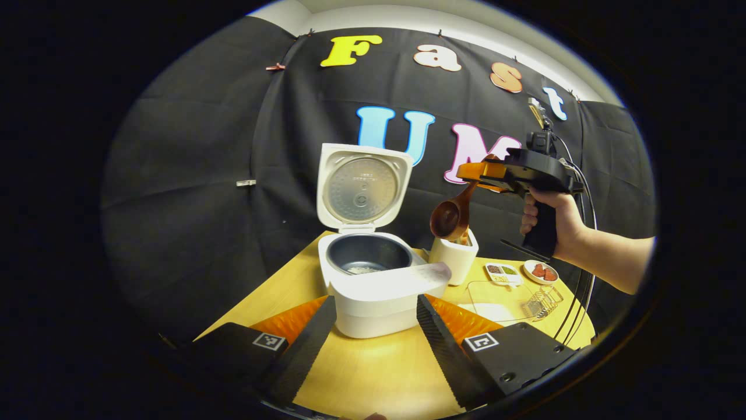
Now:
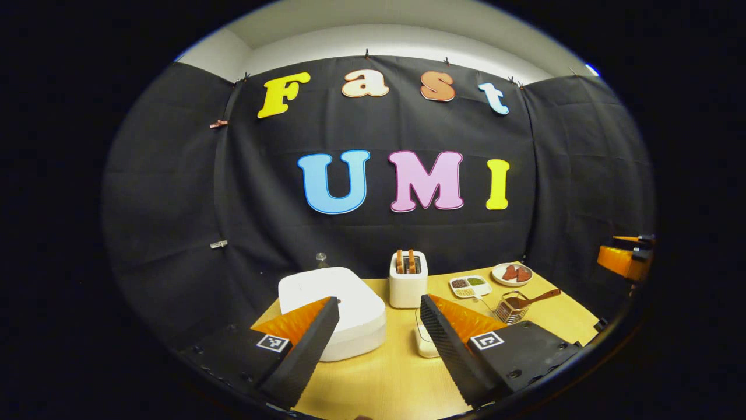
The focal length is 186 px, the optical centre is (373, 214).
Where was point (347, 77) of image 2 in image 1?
[420, 48]
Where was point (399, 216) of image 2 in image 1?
[450, 187]
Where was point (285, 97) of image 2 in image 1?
[354, 52]
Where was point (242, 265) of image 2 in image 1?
[265, 211]
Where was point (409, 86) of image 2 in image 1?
[480, 70]
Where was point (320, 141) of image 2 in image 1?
[385, 96]
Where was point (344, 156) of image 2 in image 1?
[408, 115]
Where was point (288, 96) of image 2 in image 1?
[356, 52]
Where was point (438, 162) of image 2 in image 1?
[498, 144]
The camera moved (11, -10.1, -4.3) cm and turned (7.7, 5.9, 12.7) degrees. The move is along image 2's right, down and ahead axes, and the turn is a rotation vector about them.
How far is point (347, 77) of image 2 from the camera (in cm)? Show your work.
Match in image 1: (420, 48)
Lens distortion: too large to triangulate
Depth ≈ 71.4 cm
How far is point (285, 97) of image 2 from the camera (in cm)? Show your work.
Match in image 1: (354, 52)
Lens distortion: too large to triangulate
Depth ≈ 74.2 cm
